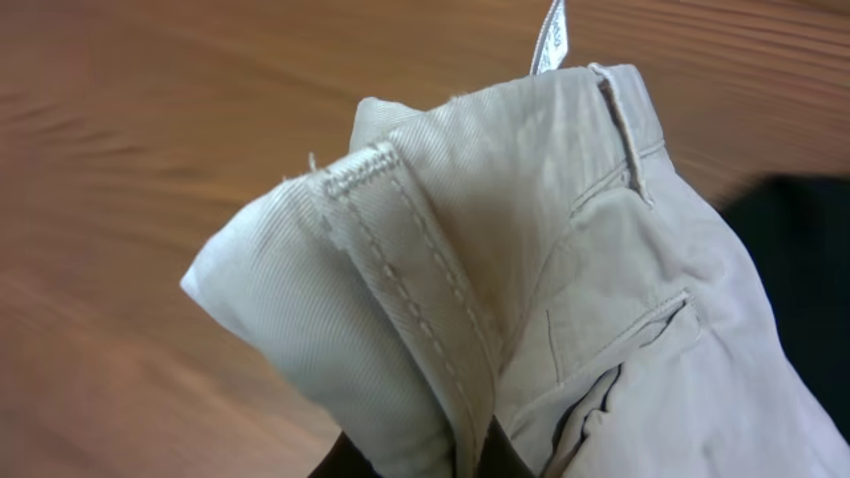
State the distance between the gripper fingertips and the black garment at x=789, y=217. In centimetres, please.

approx 26.6cm

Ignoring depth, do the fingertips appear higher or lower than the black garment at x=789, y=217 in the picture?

lower

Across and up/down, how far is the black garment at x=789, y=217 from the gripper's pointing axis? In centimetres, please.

21.2cm right and 2.1cm down

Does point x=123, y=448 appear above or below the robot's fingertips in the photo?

below

